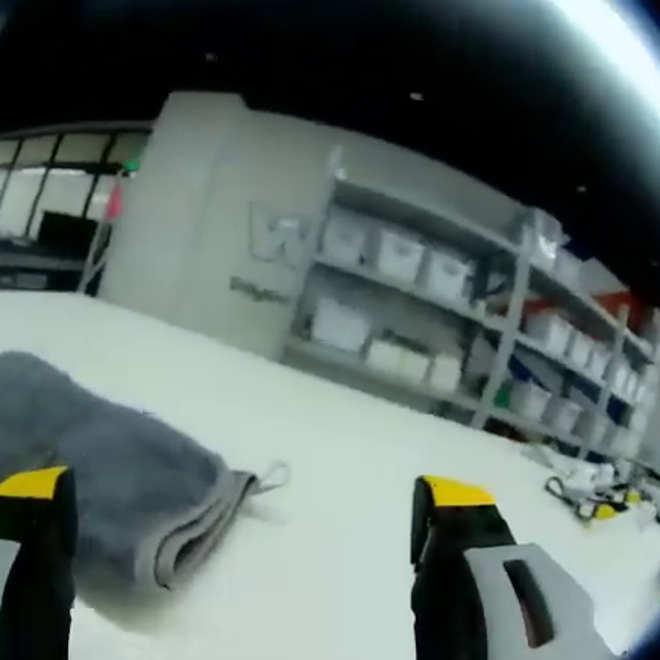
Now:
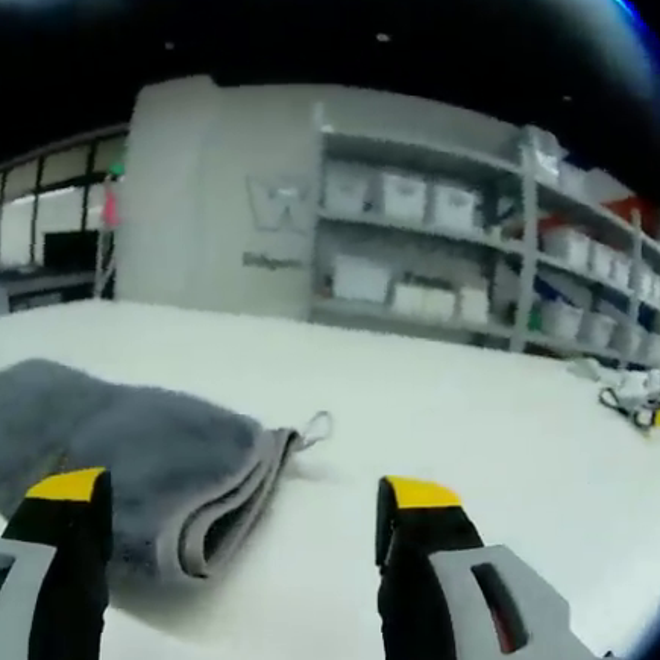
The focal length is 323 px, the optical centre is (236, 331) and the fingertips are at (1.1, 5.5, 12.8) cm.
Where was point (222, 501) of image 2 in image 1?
[188, 528]
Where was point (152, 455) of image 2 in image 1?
[129, 474]
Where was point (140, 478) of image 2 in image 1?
[118, 493]
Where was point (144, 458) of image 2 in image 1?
[123, 475]
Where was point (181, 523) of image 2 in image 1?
[158, 542]
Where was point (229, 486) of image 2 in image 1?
[193, 515]
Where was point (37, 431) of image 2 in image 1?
[25, 428]
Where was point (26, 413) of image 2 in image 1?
[15, 406]
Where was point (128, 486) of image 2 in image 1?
[107, 498]
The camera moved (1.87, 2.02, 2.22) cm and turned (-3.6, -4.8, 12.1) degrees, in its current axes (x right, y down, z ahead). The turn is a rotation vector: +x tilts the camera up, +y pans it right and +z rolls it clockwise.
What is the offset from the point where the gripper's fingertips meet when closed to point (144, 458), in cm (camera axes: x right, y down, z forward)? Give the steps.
Match in image 1: (123, 475)
Lens distortion: noticeable, but triangulation still works here
Corrected for the turn = (123, 475) rotated by (3.6, 4.8, -12.1) degrees = (184, 465)
Shift in x = 184 - 144 = 40 px
Pixels from centre = 184 - 236 = -52 px
Depth = (focal length * move right - pixels from centre * move ahead) / shift = (323 * 1.87 - (-52) * 2.22) / 40 = (604.01 - (-115.44)) / 40 = 719.45 / 40 = 18.0 cm
Right of the camera ≈ -5.6 cm
Down from the camera ≈ 7.7 cm
From the fingertips = (right, down, depth) - fingertips = (-5.6, 7.7, 18.0) - (1.1, 5.5, 12.8) = (-6.7, 2.2, 5.2) cm
Would closing now pinch that exact spot? no
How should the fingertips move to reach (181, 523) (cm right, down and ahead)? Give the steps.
Match in image 1: (158, 542)
Lens distortion: noticeable, but triangulation still works here
Corrected for the turn = (158, 542) rotated by (3.6, 4.8, -12.1) degrees = (230, 520)
Shift in x = 230 - 181 = 49 px
Pixels from centre = 230 - 236 = -6 px
Depth = (focal length * move right - pixels from centre * move ahead) / shift = (323 * 1.87 - (-6) * 2.22) / 49 = (604.01 - (-13.32)) / 49 = 617.33 / 49 = 12.6 cm
Right of the camera ≈ -2.5 cm
Down from the camera ≈ 8.7 cm
From the fingertips = (right, down, depth) - fingertips = (-2.5, 8.7, 12.6) - (1.1, 5.5, 12.8) = (-3.6, 3.2, -0.2) cm
Would closing now pinch that exact spot? no
